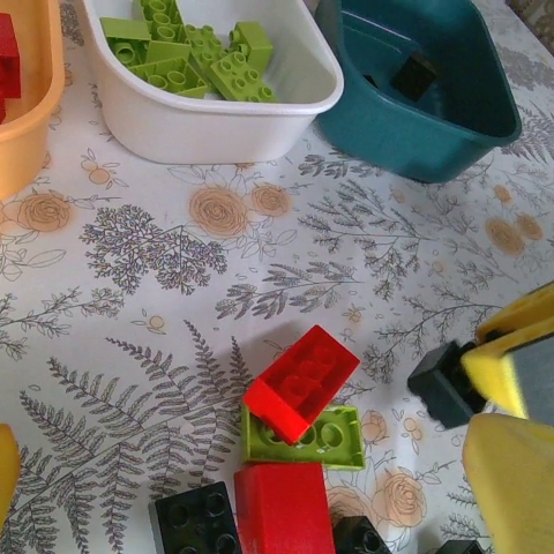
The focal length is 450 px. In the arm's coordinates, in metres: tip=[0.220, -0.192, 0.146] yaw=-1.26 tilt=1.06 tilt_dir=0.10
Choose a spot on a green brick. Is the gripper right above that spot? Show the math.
Green brick: pixel (331, 443)
Going straight down, the gripper lands at: (139, 507)
Gap right in the image ≈ 0.095 m
Gap up in the image ≈ 0.031 m
Image right, in the arm's axes = (cos(yaw), sin(yaw)) = (cos(-1.26), sin(-1.26)) = (0.306, -0.952)
Image up, in the arm's axes = (-sin(yaw), cos(yaw)) = (0.952, 0.306)
Move = gap right × image right + gap up × image up = 0.095 × (0.306, -0.952) + 0.031 × (0.952, 0.306) = (0.059, -0.081) m
New position = tip + move = (0.220, -0.192) + (0.059, -0.081) = (0.279, -0.273) m
Length of the move = √(0.059² + (-0.081)²) = 0.100 m
Lined up (within 0.02 m)? 0.100 ≥ 0.02, so no
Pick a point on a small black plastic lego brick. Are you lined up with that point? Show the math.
Small black plastic lego brick: pixel (195, 518)
Going straight down, the gripper lands at: (139, 507)
Gap right in the image ≈ 0.020 m
Gap up in the image ≈ -0.005 m
Image right, in the arm's axes = (cos(yaw), sin(yaw)) = (cos(-1.26), sin(-1.26)) = (0.306, -0.952)
Image up, in the arm's axes = (-sin(yaw), cos(yaw)) = (0.952, 0.306)
Move = gap right × image right + gap up × image up = 0.020 × (0.306, -0.952) + (-0.005) × (0.952, 0.306) = (0.001, -0.021) m
New position = tip + move = (0.220, -0.192) + (0.001, -0.021) = (0.221, -0.213) m
Length of the move = √(0.001² + (-0.021)²) = 0.021 m
Lined up (within 0.02 m)? 0.021 ≥ 0.02, so no
